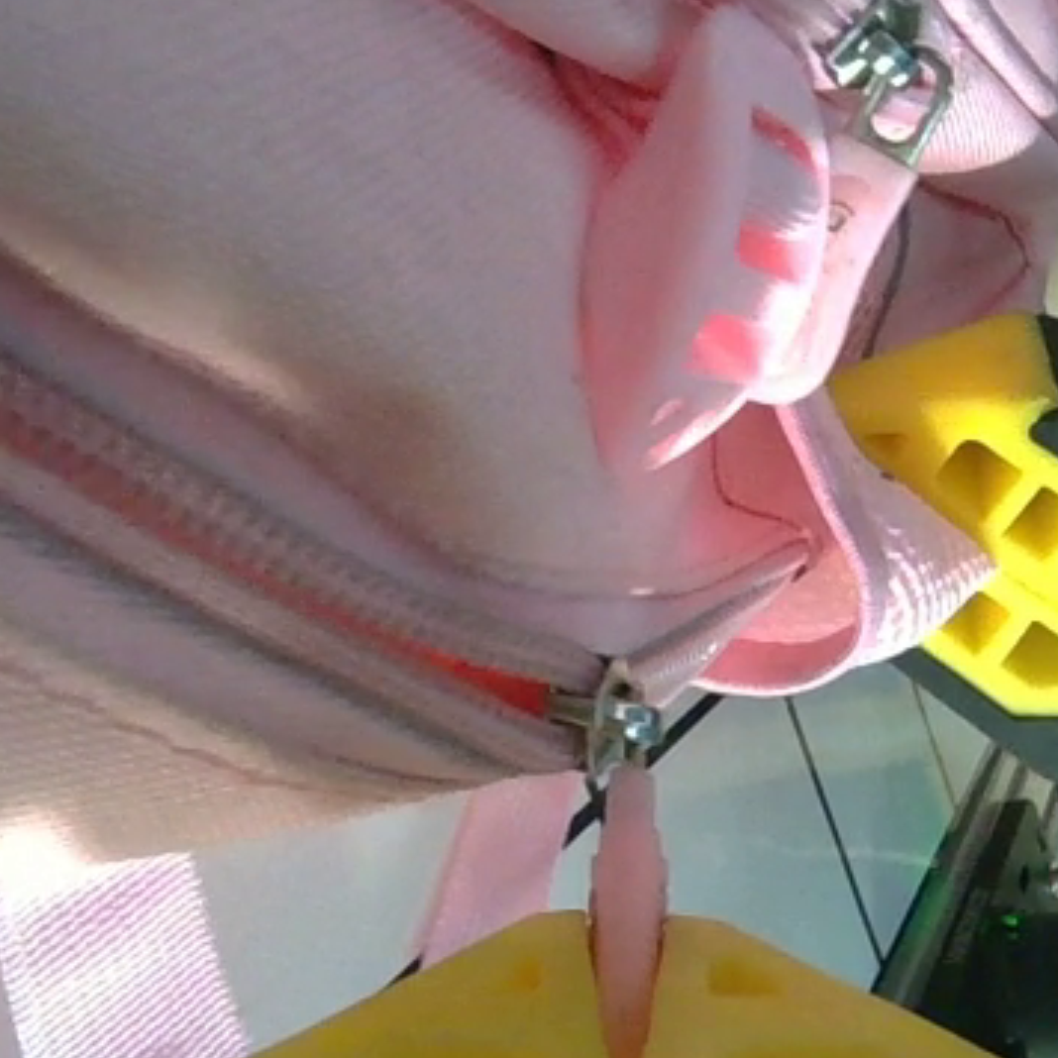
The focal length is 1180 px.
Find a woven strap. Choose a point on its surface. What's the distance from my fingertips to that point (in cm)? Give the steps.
Where the fingertips would meet: pixel (609, 987), depth ≈ 9.4 cm
Woven strap: pixel (93, 985), depth ≈ 14.4 cm
Forward = object depth - fingertip depth = 14.4 - 9.4 = 5.0 cm
Right of the fingertips ≈ -6.3 cm
Down from the fingertips ≈ 1.8 cm
Distance = √(forward² + right² + down²) = √(5.0² + (-6.3)² + 1.8²) = 8.2 cm
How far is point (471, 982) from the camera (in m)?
0.080
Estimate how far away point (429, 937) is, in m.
0.190
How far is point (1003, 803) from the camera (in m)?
0.452
